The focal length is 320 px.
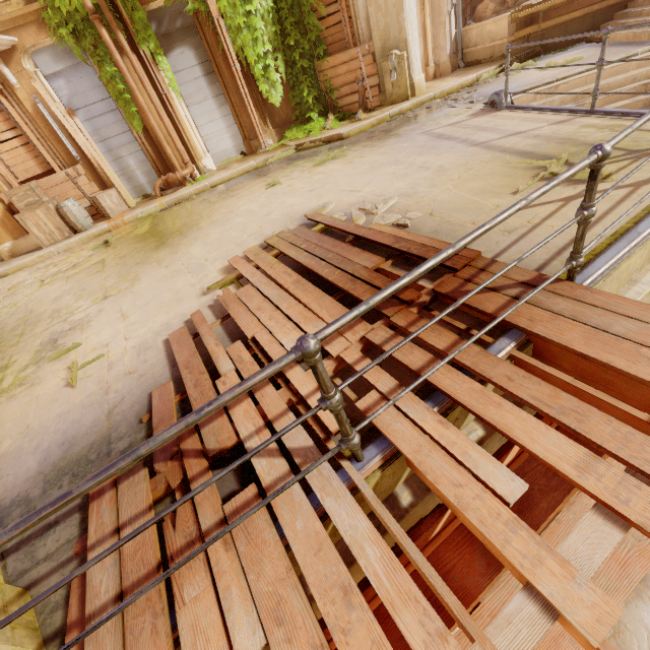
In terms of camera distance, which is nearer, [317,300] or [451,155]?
[317,300]

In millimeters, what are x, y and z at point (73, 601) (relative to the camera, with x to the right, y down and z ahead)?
(-1365, 1503, 1765)

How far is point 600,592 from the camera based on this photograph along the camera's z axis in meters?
1.17

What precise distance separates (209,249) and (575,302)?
5.06m

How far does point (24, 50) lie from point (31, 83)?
27.2 inches

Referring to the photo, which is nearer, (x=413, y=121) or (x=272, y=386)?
(x=272, y=386)

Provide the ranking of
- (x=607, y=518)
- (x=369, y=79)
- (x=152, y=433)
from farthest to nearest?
(x=369, y=79)
(x=152, y=433)
(x=607, y=518)

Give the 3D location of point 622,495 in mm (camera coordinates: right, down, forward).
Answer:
(1241, 711, 1357)

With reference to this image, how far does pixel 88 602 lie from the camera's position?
65.6 inches

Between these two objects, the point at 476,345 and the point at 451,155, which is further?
the point at 451,155

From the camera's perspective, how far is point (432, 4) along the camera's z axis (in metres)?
10.2

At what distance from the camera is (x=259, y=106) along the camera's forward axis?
10.3 meters

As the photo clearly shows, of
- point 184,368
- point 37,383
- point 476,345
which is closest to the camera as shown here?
point 476,345

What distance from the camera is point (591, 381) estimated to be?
1983 mm

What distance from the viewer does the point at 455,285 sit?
106 inches

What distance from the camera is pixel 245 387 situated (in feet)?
4.08

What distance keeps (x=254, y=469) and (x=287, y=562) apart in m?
0.65

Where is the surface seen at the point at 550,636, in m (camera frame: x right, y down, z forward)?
(1.13, 1.56, 1.62)

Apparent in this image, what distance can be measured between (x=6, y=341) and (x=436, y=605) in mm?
6636

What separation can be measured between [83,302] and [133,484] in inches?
177

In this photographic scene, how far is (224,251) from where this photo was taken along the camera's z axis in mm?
5230

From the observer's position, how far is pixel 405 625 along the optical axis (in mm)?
1256

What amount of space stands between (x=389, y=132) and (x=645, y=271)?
22.8 ft
